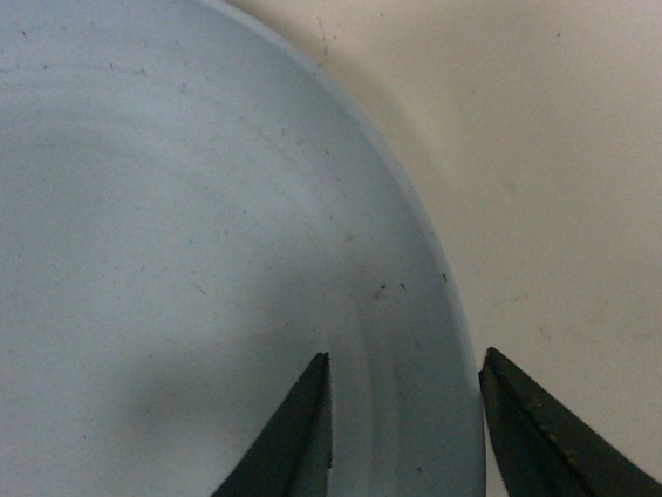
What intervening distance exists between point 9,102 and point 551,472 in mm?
153

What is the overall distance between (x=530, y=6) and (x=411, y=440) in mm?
121

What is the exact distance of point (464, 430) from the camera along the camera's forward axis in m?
0.095

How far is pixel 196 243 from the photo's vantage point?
12.0cm

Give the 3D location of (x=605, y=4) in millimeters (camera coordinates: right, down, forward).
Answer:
(77, -69, 128)

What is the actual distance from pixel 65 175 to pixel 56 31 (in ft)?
0.118

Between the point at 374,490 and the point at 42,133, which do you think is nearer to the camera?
the point at 374,490

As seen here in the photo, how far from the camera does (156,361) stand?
11.5 centimetres

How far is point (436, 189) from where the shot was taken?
4.84 inches

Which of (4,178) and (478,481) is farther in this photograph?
(4,178)

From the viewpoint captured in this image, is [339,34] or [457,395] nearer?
[457,395]

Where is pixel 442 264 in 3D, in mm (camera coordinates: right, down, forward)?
(27, 4, 114)

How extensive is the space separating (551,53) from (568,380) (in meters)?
0.088

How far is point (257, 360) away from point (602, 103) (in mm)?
113

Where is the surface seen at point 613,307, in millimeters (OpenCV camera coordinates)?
(71, 15, 113)

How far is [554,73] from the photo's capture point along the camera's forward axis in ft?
0.413

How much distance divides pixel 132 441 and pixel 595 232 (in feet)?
0.414

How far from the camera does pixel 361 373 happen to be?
108 mm

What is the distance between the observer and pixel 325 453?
0.090 meters

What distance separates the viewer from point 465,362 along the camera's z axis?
9.9 cm

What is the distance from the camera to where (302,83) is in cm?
11.2
